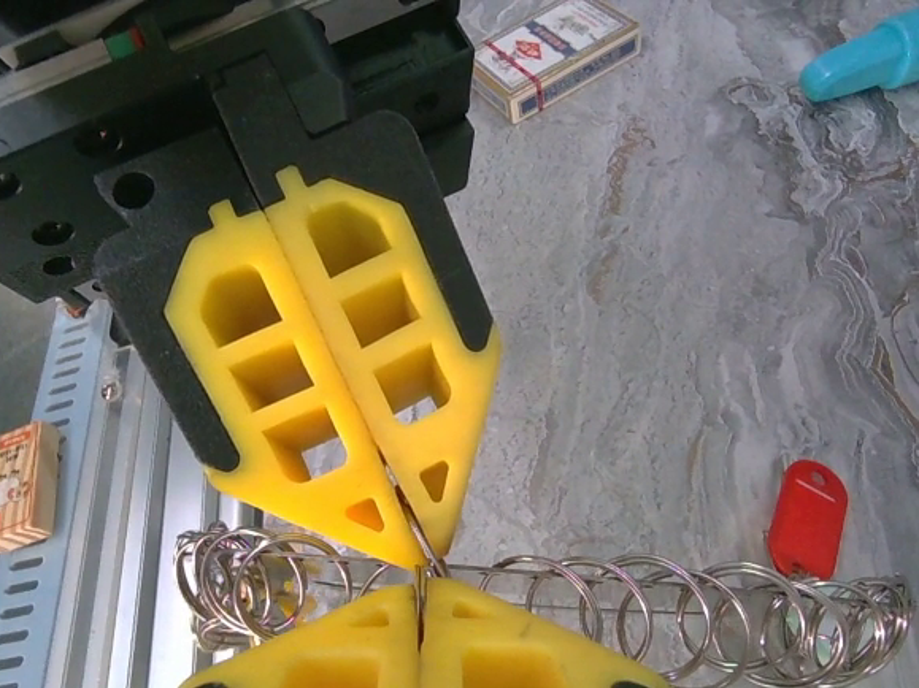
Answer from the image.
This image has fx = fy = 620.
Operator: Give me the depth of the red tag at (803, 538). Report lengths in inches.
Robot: From the viewpoint of this photo, the red tag at (803, 538) is 8 in away.
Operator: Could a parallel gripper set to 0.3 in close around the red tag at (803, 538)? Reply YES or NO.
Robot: NO
